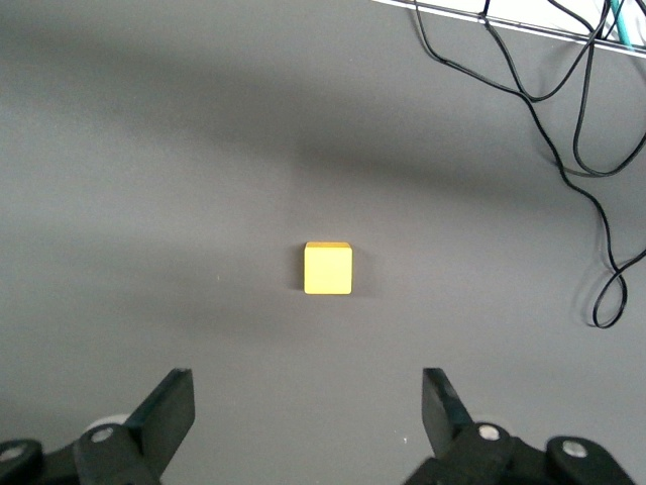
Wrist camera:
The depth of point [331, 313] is 47.1 centimeters.
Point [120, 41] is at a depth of 43.4 centimeters.
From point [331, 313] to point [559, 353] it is 28.9 centimeters.
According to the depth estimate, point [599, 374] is 48.6 centimeters from the camera.
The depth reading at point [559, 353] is 48.2 centimeters.
